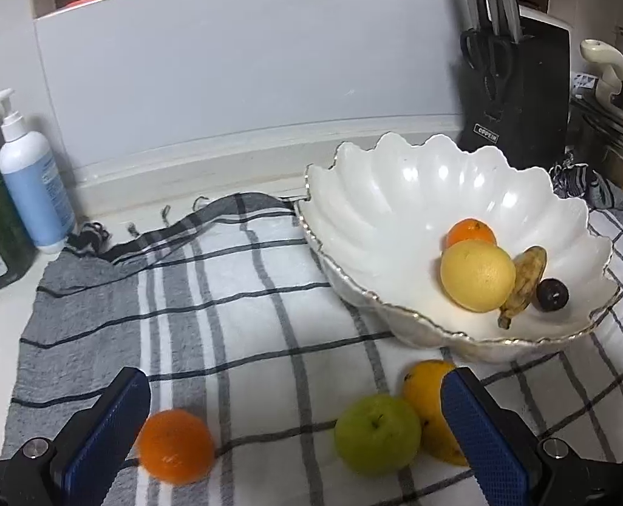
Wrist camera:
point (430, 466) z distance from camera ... 7.7 in
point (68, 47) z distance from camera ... 11.1 in
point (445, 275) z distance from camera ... 10.8 in
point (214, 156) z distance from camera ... 16.2 in
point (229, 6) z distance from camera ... 12.6 in
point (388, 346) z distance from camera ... 10.5 in
